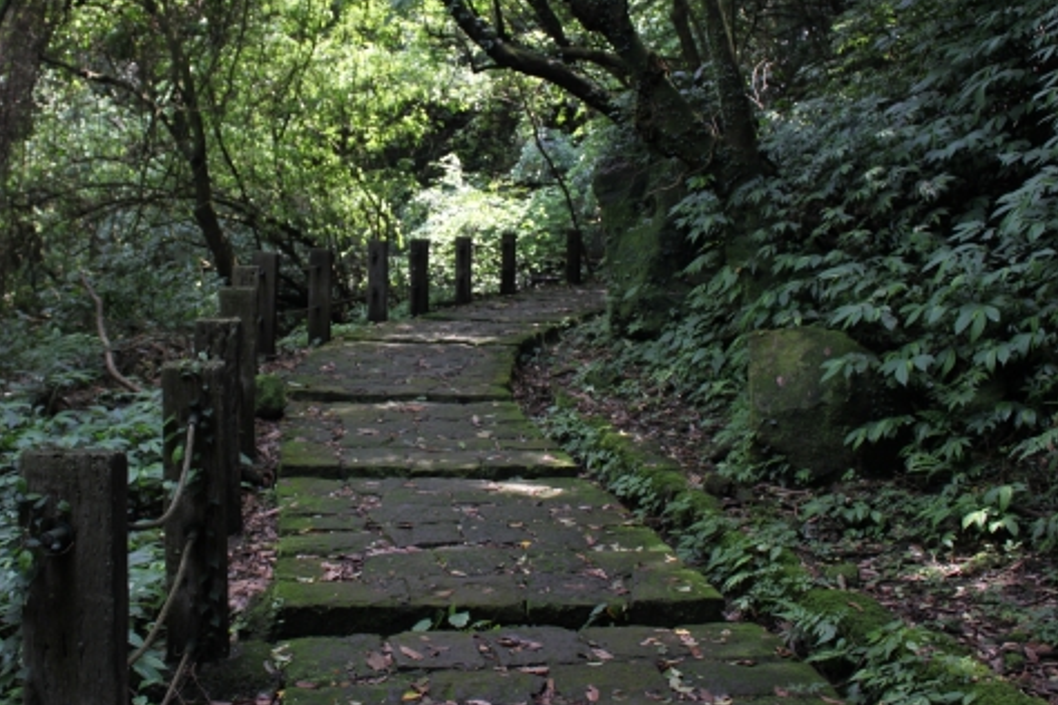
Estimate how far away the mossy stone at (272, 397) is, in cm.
647.3
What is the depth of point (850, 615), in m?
3.600
